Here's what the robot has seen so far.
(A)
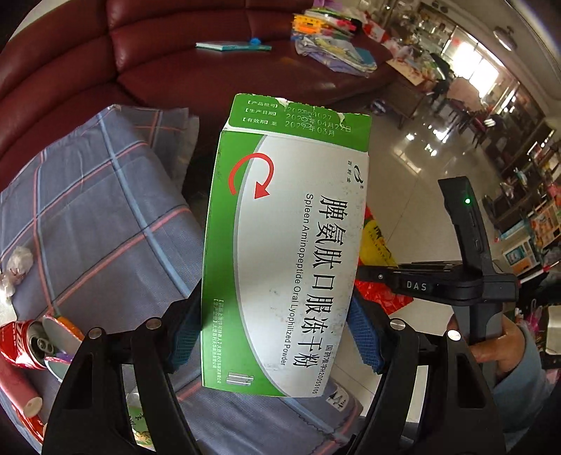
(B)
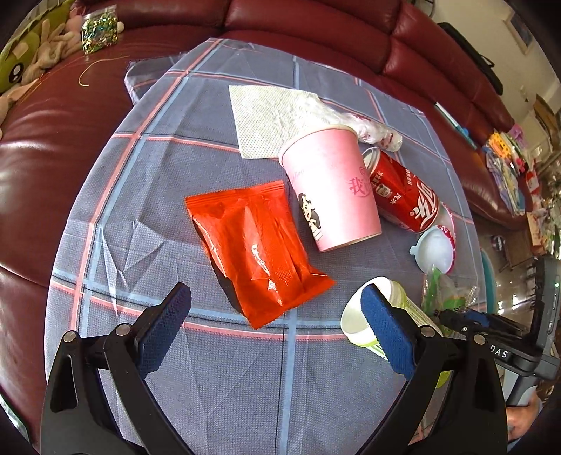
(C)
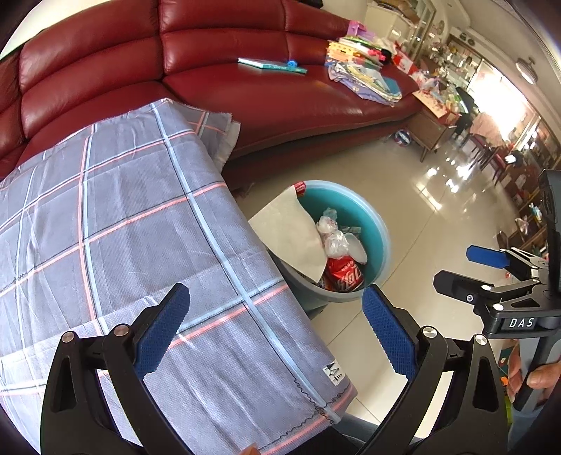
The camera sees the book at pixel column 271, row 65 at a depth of 74.7 centimetres.
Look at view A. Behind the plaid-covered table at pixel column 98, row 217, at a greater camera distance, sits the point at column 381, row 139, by 111.7 centimetres.
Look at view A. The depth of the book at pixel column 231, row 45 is 61.1 centimetres.
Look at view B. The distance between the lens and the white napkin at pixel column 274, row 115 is 23.6 centimetres.
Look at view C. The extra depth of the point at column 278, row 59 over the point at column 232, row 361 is 76.4 centimetres.
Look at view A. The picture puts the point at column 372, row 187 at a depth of 103.5 centimetres.
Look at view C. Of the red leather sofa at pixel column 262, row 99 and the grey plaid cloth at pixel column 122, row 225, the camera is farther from the red leather sofa.
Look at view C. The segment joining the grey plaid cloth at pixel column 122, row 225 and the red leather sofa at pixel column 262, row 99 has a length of 58.4 centimetres.
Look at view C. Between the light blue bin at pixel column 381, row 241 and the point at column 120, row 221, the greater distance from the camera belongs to the light blue bin at pixel column 381, row 241.
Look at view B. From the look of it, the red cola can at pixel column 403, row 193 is 17.1 centimetres from the camera.
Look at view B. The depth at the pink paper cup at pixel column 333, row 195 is 14.2 centimetres.
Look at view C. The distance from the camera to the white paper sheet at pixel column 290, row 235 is 33.6 centimetres.
